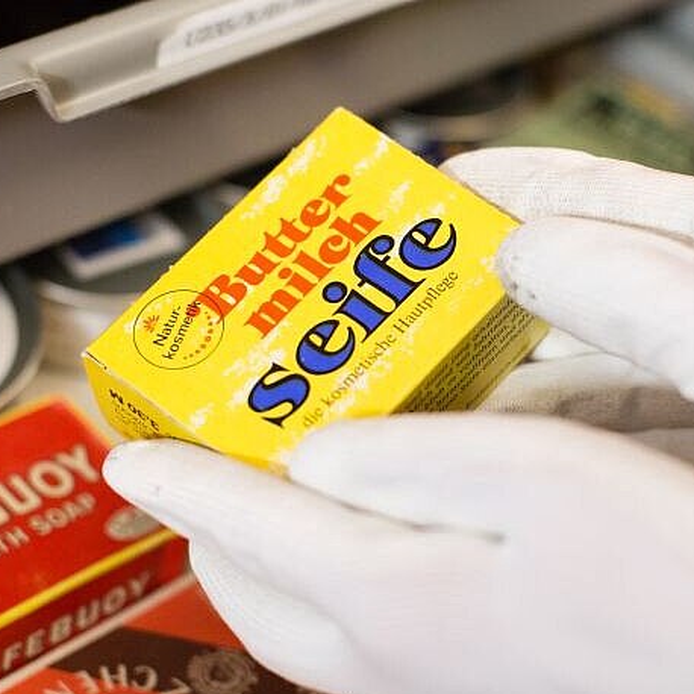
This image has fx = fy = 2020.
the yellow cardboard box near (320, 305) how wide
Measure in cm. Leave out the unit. 5.4
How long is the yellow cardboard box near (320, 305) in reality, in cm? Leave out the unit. 9.4
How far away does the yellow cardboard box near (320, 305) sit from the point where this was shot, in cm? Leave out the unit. 42.4
